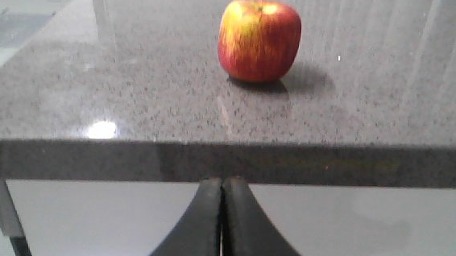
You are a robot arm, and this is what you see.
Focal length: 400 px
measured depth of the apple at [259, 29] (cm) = 31
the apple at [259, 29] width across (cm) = 7
